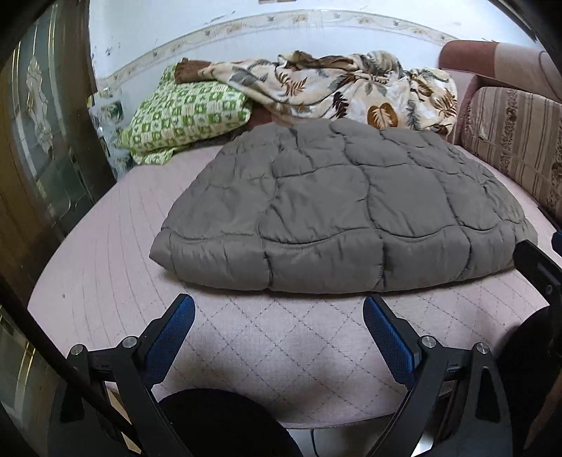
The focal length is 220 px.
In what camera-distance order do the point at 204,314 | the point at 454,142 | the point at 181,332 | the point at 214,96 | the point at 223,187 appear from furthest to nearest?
the point at 454,142 > the point at 214,96 > the point at 223,187 > the point at 204,314 > the point at 181,332

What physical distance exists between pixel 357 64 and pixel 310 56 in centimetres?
18.7

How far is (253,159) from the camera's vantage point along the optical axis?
0.924 ft

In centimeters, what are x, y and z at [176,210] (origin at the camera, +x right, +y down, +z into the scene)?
(-11.9, -2.8, 23.0)

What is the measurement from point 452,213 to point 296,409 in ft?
0.75

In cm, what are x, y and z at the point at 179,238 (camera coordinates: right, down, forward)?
(-9.8, 0.4, 19.6)

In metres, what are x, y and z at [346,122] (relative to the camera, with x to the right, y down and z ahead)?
(0.114, -0.192, 0.321)

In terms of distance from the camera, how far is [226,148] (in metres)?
0.36

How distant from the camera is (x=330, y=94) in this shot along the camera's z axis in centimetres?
59.7

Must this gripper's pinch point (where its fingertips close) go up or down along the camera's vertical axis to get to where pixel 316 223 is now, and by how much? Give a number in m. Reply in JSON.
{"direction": "up", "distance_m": 0.044}

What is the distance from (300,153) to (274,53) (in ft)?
2.75

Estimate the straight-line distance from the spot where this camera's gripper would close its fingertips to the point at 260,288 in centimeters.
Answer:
7.1

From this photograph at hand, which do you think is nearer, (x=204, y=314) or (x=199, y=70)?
(x=204, y=314)

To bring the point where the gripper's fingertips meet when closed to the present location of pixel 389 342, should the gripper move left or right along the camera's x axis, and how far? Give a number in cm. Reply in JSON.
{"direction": "right", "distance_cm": 4.8}

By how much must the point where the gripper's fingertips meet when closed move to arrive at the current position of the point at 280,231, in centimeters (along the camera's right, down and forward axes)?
(0.1, -3.8, 4.8)

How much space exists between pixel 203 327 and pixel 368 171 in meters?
0.24

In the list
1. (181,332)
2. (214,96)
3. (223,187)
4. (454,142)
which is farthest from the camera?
(454,142)

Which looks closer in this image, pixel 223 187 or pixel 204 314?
pixel 204 314

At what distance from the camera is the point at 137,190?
531 mm

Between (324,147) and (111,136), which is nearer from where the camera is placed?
(324,147)

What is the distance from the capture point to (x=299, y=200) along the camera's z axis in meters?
0.20

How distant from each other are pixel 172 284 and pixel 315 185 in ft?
0.67

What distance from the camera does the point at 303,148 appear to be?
0.28m

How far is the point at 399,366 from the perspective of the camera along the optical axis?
64 mm

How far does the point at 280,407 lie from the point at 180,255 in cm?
16.4

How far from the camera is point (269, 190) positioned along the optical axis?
0.729 ft

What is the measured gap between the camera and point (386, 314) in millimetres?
87
